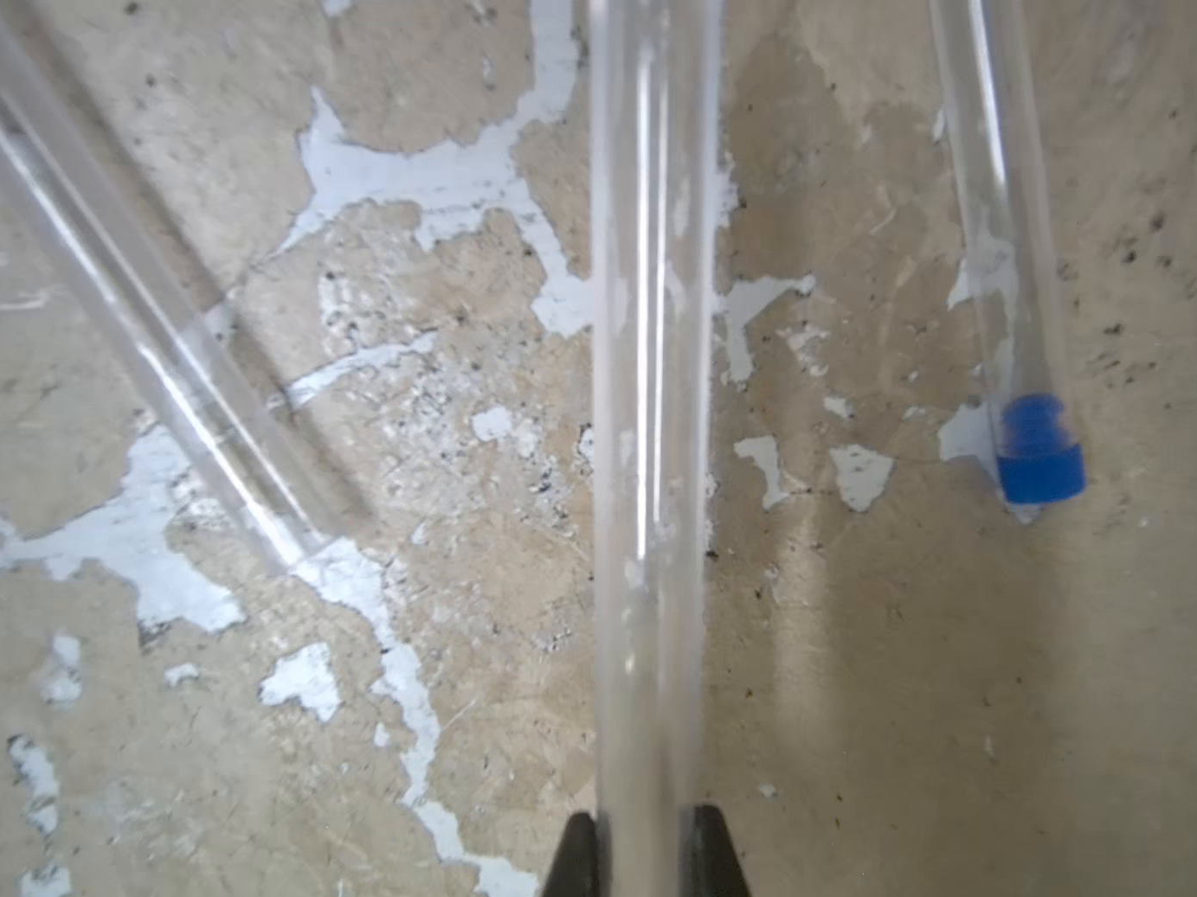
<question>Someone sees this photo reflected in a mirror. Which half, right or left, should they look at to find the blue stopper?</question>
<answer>Left</answer>
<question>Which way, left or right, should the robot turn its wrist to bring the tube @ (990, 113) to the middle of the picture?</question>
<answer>Right</answer>
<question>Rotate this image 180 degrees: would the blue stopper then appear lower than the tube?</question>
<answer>No</answer>
